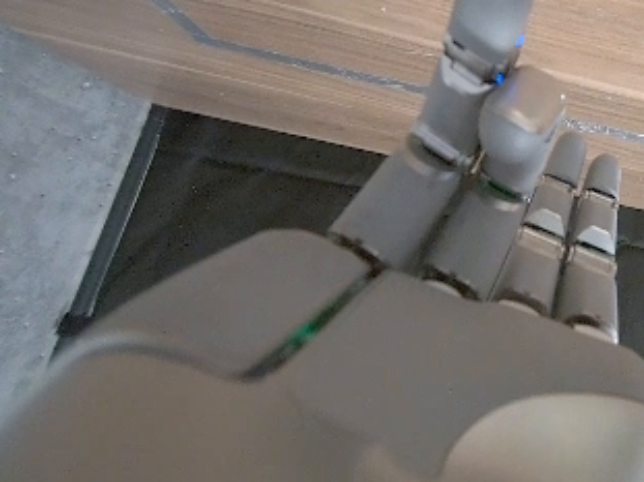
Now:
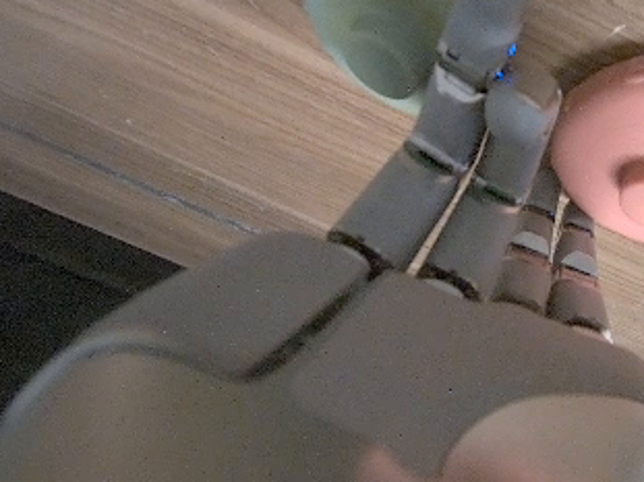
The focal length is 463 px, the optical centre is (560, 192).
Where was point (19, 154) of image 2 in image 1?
[243, 74]
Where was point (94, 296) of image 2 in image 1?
[317, 191]
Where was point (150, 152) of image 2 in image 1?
[394, 39]
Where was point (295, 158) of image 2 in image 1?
[580, 6]
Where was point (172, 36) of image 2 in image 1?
out of view
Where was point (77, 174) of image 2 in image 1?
[300, 82]
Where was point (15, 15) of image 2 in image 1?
out of view
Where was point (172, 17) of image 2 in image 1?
out of view
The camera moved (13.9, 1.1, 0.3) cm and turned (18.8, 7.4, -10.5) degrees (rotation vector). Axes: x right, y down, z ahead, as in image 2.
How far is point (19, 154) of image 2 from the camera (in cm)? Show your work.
In image 1: (243, 74)
Lens distortion: small, but non-square pixels can throw off triangulation
Depth: about 41.5 cm
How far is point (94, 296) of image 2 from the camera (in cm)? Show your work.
In image 1: (317, 191)
Lens distortion: small, but non-square pixels can throw off triangulation
Depth: about 54.9 cm
